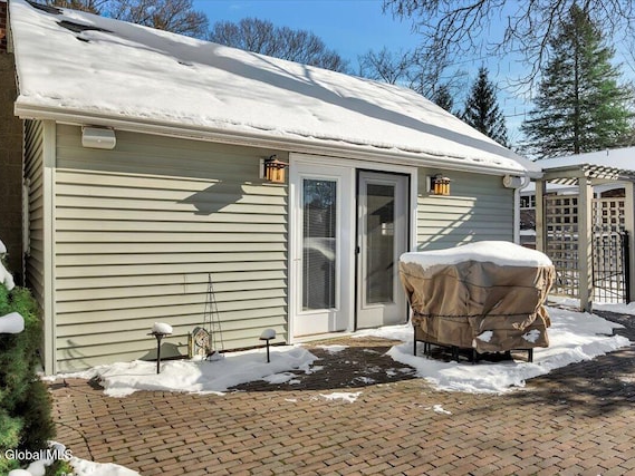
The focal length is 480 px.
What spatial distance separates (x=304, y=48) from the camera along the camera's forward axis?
21.4 metres

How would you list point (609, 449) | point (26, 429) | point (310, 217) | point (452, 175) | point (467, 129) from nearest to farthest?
point (26, 429) < point (609, 449) < point (310, 217) < point (452, 175) < point (467, 129)

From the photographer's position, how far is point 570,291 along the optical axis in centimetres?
879

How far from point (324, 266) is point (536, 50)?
756 cm

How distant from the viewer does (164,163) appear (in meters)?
4.69

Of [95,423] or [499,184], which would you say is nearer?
[95,423]

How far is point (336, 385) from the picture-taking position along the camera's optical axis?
4.09m

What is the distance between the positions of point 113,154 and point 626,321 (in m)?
7.20

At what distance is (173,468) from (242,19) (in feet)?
67.4

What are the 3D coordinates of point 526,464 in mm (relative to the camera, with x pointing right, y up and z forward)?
(1173, -1274, 2703)

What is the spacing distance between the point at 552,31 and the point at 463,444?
32.0 feet

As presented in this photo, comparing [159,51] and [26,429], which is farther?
[159,51]

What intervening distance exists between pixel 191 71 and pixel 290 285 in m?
3.00

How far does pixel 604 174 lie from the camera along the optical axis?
7.54m

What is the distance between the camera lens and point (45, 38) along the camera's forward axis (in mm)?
5295

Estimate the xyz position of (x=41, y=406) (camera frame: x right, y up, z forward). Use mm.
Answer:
(-1178, -720, 2049)

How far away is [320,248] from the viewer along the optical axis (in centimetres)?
582

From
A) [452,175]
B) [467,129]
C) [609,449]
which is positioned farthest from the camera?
[467,129]

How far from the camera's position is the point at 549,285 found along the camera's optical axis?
4558 mm

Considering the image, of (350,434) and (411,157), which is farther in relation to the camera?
(411,157)

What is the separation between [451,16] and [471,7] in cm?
42

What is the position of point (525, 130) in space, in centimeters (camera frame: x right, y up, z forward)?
(1305, 674, 3023)

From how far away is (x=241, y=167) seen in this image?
5.14 metres
